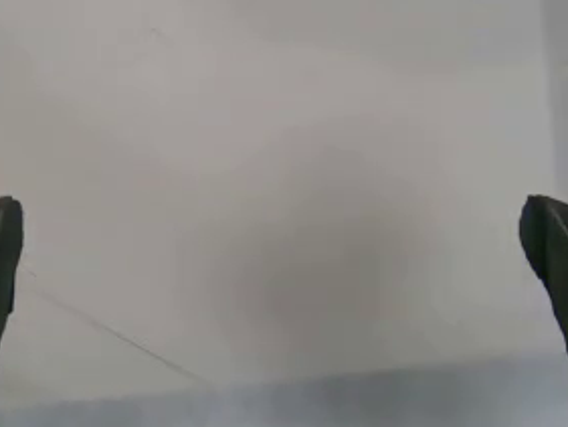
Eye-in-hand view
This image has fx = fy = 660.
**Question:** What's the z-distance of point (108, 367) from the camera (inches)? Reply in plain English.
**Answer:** I'd say 28.6 in.

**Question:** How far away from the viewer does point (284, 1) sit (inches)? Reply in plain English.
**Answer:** Around 10.9 in.

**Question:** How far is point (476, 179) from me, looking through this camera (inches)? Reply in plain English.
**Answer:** About 15.6 in from the camera.

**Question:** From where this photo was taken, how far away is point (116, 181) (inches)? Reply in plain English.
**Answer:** It's 15.4 in away.

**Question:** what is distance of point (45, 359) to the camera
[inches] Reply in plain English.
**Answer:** About 27.5 in.

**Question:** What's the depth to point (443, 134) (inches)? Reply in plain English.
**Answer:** Somewhere near 14.2 in.

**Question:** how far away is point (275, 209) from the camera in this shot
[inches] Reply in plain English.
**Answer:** Somewhere near 16.7 in.

